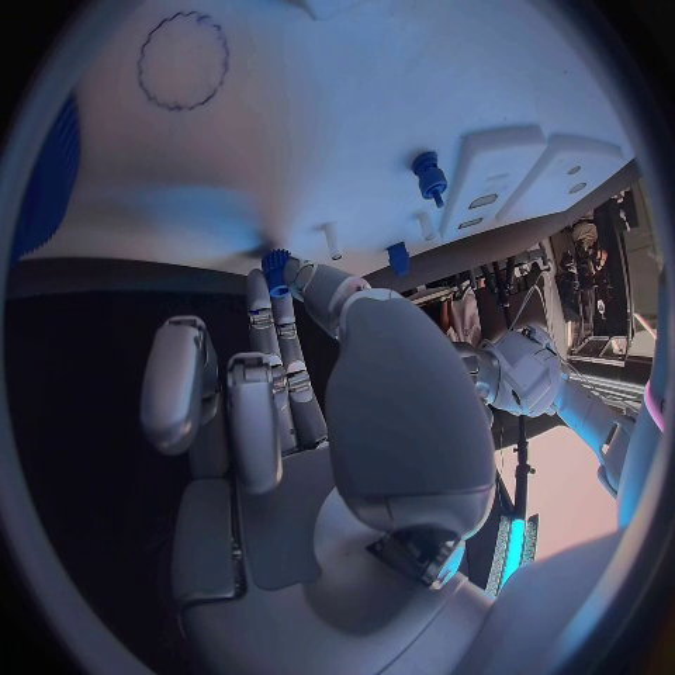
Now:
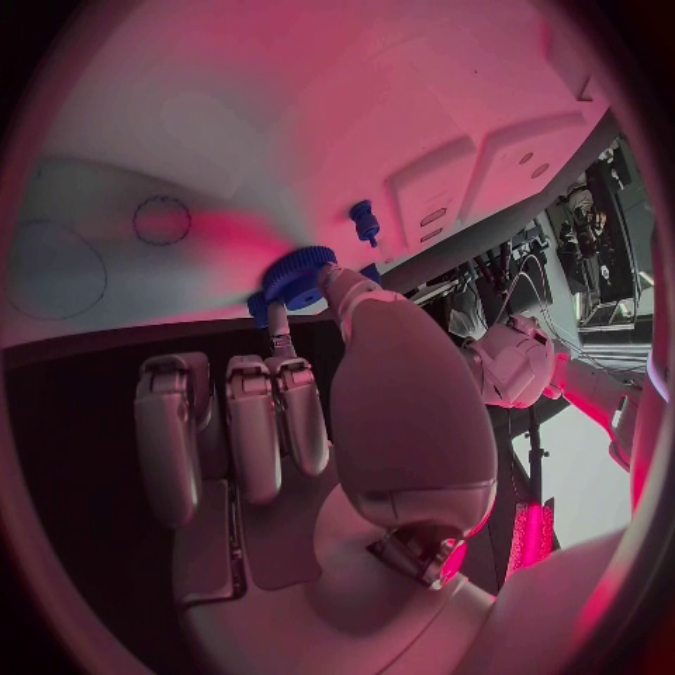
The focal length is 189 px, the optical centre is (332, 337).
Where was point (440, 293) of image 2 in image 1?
[438, 297]
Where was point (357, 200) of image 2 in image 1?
[427, 149]
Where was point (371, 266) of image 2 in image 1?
[400, 245]
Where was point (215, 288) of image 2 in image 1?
[226, 220]
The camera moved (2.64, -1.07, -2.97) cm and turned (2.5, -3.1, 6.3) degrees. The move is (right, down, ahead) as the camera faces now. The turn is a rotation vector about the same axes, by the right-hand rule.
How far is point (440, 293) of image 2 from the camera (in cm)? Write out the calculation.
In image 1: (438, 297)
Lens distortion: too large to triangulate
Depth ≈ 141.6 cm
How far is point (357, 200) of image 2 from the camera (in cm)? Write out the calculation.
In image 1: (427, 149)
Lens distortion: too large to triangulate
Depth ≈ 9.5 cm
